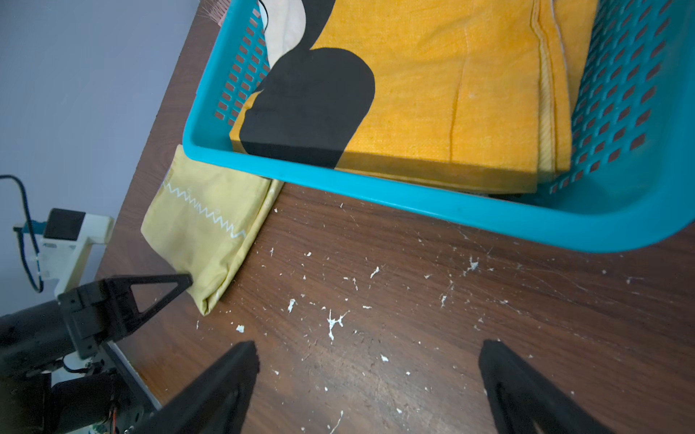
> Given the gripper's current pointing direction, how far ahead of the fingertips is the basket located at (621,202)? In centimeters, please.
3.3 centimeters
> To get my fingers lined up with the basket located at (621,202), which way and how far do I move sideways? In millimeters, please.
Right by 114 millimeters
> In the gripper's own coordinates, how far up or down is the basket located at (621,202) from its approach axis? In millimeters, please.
Up by 47 millimeters
